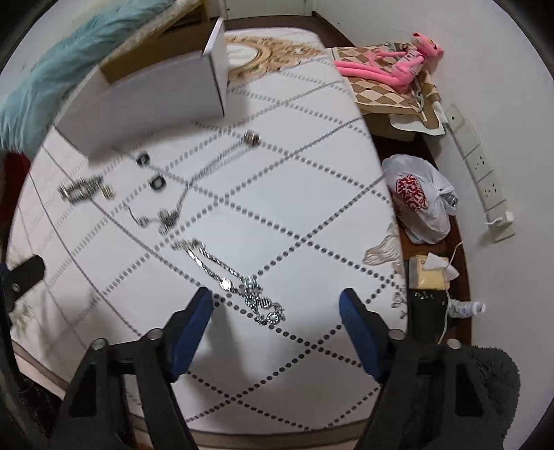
(1) Work out which of the surface at (288, 90) and the surface at (336, 61) is closer to the camera.
Solution: surface at (288, 90)
(2) Checking: how far is the surface at (366, 148) from my camera right now (meters)? Number only.
Solution: 0.161
(3) For this image, determine the depth of the surface at (153, 310). In meters, please. Number only.
Solution: 0.124
(4) What distance is the surface at (254, 214) from the camera at (meters)? Number only.
Solution: 0.143
